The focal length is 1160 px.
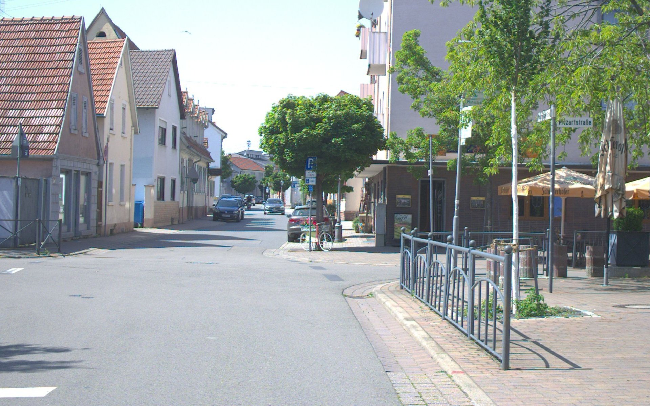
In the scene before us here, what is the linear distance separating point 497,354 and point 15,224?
945 inches

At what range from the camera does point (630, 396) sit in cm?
855

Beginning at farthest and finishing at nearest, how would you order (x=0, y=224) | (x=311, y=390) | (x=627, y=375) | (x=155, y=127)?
(x=155, y=127) > (x=0, y=224) > (x=627, y=375) > (x=311, y=390)

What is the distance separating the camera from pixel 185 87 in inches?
2463

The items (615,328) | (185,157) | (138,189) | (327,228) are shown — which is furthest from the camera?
(185,157)

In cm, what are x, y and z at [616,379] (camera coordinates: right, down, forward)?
(235, 144, 928)

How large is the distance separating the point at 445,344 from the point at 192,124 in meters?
57.8

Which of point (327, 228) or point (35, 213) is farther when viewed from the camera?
point (327, 228)

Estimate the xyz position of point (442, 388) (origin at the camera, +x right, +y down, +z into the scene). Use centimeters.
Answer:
(95, 149, 918)

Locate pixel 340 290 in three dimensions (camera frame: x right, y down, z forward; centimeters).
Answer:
(30, 158, 2014)

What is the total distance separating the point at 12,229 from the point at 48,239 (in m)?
2.72

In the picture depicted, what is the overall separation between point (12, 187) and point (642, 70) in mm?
19422

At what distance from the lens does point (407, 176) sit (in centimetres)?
3942

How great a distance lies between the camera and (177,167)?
6048 cm

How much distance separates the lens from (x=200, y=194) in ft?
246

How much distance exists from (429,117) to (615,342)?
28.1m

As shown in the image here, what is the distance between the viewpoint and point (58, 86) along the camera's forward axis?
126ft

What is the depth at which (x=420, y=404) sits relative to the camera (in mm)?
8250

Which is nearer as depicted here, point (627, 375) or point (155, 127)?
point (627, 375)

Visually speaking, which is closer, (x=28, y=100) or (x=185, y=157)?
(x=28, y=100)

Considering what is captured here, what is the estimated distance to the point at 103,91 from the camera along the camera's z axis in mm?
41696

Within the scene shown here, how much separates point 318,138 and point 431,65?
14.4ft

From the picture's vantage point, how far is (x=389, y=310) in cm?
1670
